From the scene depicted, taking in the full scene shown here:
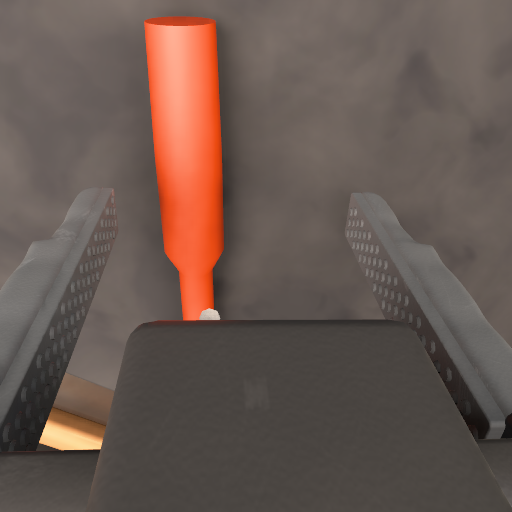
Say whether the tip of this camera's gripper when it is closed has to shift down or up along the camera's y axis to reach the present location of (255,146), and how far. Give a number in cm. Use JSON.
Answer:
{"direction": "up", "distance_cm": 2.6}

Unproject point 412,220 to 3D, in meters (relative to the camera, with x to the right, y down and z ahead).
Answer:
(0.067, -0.015, 0.204)

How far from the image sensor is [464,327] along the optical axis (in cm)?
10.3

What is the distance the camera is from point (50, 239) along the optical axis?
126 mm

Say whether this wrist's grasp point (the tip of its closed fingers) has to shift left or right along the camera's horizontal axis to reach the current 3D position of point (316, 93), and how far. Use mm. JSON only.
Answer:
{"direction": "right", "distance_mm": 30}

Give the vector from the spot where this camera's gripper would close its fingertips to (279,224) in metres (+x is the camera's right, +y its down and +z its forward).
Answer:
(0.017, 0.002, 0.032)

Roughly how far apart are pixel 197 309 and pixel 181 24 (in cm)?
11.0

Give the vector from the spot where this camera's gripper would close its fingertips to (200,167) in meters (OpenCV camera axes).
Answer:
(-0.011, -0.015, -0.005)

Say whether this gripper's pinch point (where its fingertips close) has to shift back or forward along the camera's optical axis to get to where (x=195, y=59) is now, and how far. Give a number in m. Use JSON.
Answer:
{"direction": "back", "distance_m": 0.023}

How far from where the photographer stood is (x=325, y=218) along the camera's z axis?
7.89 inches

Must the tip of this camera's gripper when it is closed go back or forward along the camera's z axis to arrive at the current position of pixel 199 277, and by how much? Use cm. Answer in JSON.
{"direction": "forward", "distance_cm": 2.6}

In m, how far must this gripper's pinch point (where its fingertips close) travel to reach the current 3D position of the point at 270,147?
0.033

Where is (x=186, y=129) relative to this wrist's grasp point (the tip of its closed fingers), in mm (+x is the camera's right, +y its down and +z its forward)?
(-15, -25, -13)

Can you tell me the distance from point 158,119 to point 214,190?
0.102ft

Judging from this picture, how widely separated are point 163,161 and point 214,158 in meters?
0.017

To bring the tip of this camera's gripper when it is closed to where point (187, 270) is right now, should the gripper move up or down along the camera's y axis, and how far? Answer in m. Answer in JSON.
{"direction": "down", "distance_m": 0.021}

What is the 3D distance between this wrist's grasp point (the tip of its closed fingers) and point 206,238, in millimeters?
18

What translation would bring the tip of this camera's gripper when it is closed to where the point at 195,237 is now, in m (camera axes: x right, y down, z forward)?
(-0.015, 0.009, 0.009)

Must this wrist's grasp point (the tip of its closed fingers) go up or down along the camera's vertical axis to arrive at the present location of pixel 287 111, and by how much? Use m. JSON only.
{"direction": "up", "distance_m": 0.038}

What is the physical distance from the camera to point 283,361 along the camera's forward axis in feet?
0.150
